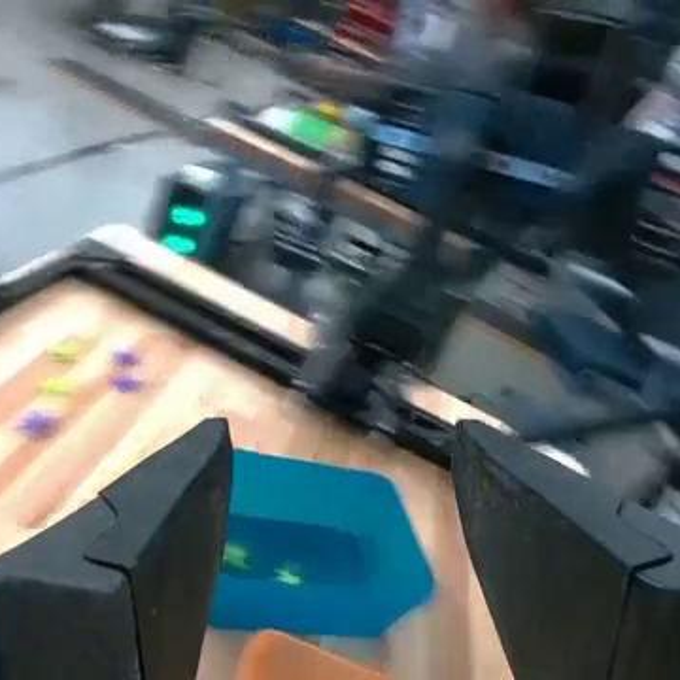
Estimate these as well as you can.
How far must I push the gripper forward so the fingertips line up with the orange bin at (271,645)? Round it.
Approximately 0.19 m.

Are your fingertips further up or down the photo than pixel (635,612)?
In the photo, the fingertips appear further up.

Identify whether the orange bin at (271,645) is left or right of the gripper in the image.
My answer: left.

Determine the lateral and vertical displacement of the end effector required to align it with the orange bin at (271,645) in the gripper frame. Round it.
You'd move 0.02 m to the left and 0.25 m down.

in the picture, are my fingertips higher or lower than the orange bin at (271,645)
In the picture, the fingertips appear higher than the orange bin at (271,645).

